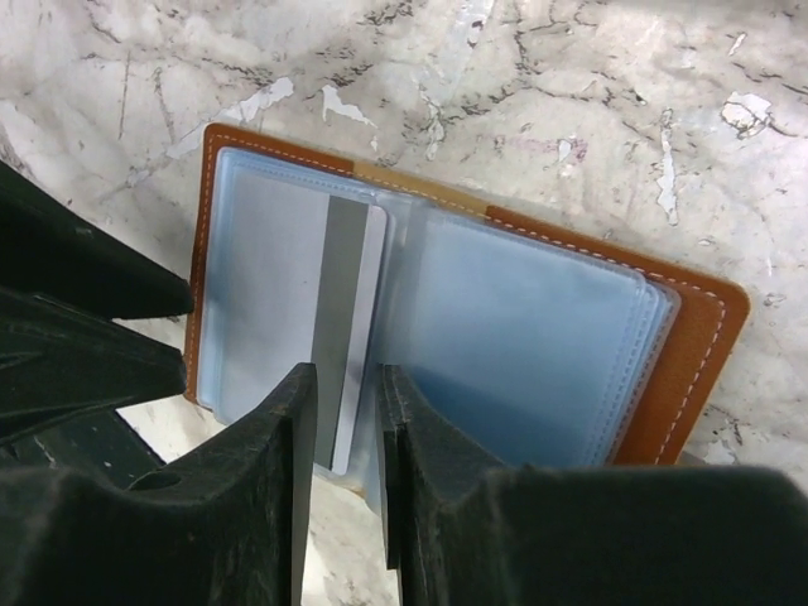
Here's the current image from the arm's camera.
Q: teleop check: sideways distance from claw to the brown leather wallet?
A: right 7.8 cm
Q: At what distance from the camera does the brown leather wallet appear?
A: 11.3 cm
